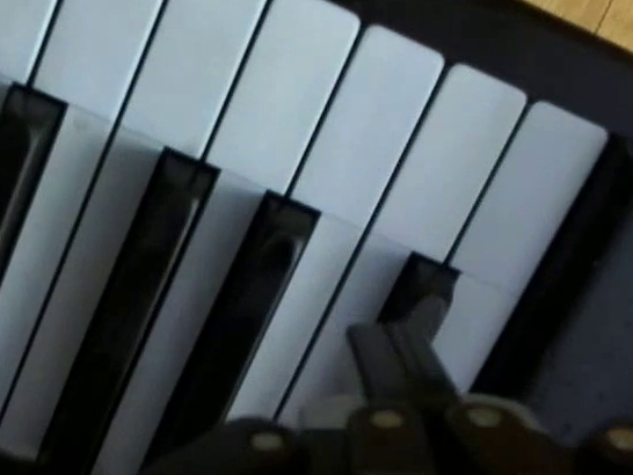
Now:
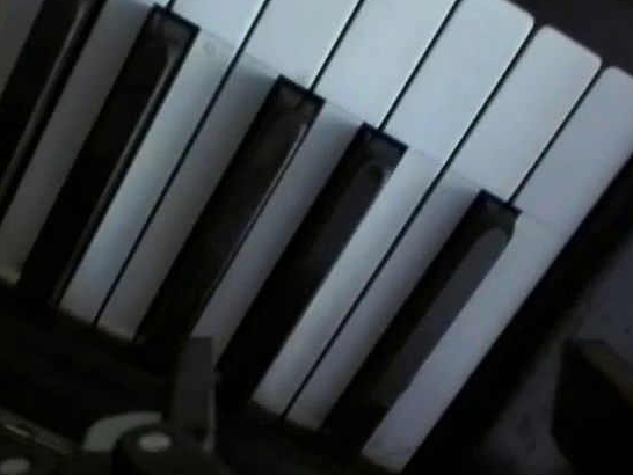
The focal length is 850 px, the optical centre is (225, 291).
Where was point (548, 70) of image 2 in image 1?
[468, 111]
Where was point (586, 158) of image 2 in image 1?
[524, 205]
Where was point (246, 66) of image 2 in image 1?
[125, 141]
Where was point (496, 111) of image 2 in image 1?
[415, 163]
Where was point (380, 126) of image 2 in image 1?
[287, 193]
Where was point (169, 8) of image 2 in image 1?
[30, 85]
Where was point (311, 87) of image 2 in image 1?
[202, 156]
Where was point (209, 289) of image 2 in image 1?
[115, 394]
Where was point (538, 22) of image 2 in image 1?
[449, 61]
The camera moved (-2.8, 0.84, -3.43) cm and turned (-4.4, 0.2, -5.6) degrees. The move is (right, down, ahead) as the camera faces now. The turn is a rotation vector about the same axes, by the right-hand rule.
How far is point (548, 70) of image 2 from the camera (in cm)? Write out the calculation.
In image 1: (468, 111)
Lens distortion: small
Corrected for the turn = (468, 111) rotated by (4.4, -0.2, 5.6) degrees = (489, 67)
Parallax in x = 489 - 548 = -59 px
Pixels from centre = 489 - 225 = 264 px
Depth = (focal length * move right - pixels from centre * move ahead) / parallax = (850 * (-2.8) - 264 * (-3.43)) / (-59) = (-2380 - (-905.52)) / (-59) = -1474.48 / (-59) = 25.0 cm
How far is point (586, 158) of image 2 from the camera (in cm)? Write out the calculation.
In image 1: (524, 205)
Lens distortion: small
Corrected for the turn = (524, 205) rotated by (4.4, -0.2, 5.6) degrees = (534, 169)
Parallax in x = 534 - 586 = -52 px
Pixels from centre = 534 - 225 = 309 px
Depth = (focal length * move right - pixels from centre * move ahead) / parallax = (850 * (-2.8) - 309 * (-3.43)) / (-52) = (-2380 - (-1059.87)) / (-52) = -1320.13 / (-52) = 25.4 cm
